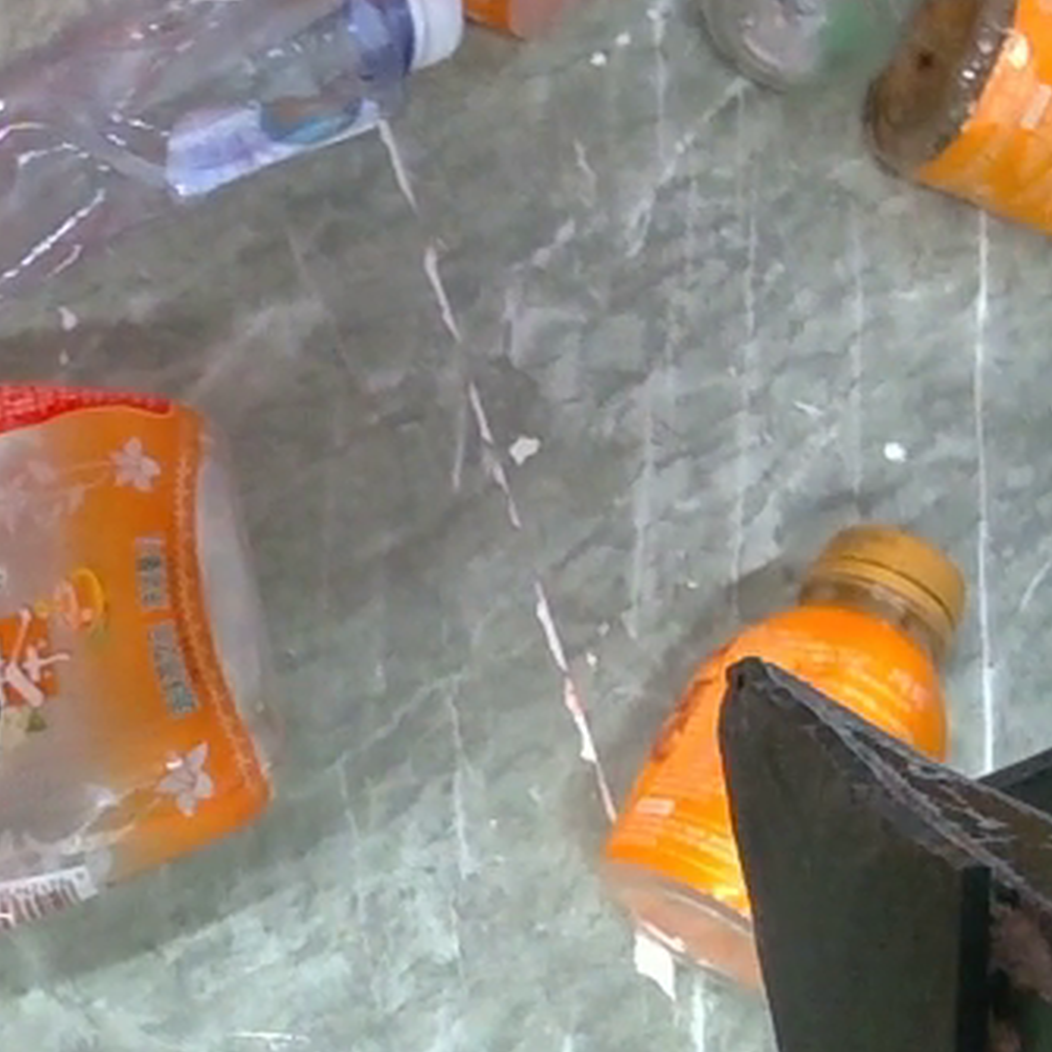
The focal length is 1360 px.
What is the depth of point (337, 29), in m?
0.343
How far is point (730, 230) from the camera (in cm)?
40.0
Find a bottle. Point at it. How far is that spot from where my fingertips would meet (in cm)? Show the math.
Where the fingertips would meet: at (352, 680), depth ≈ 14.9 cm
Bottle: at (249, 58), depth ≈ 33.6 cm
Forward = object depth - fingertip depth = 33.6 - 14.9 = 18.7 cm
Right of the fingertips ≈ -3.3 cm
Down from the fingertips ≈ -13.2 cm
Total distance = √(forward² + right² + down²) = √(18.7² + (-3.3)² + (-13.2)²) = 23.1 cm
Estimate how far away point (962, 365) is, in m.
0.405
